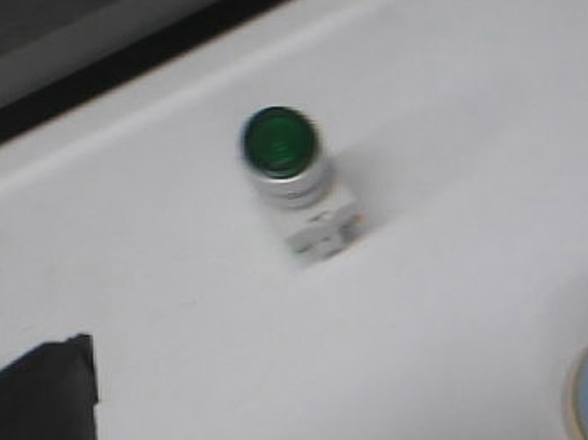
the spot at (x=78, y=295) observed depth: 33 cm.
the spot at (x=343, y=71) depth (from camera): 36 cm.
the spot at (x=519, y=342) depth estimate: 31 cm.
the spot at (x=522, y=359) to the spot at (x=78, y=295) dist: 17 cm.
